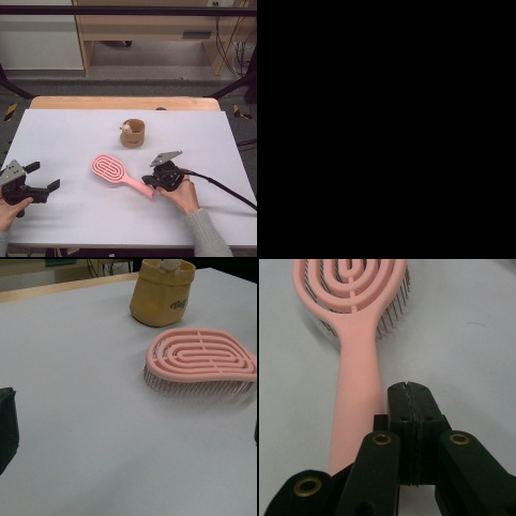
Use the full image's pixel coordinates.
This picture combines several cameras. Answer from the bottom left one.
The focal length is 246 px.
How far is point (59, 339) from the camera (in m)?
0.303
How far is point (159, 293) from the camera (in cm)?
31.9
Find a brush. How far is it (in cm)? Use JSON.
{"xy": [204, 358], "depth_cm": 23.2}
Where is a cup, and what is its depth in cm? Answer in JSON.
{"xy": [161, 293], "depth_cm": 31.9}
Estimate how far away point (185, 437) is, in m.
0.201
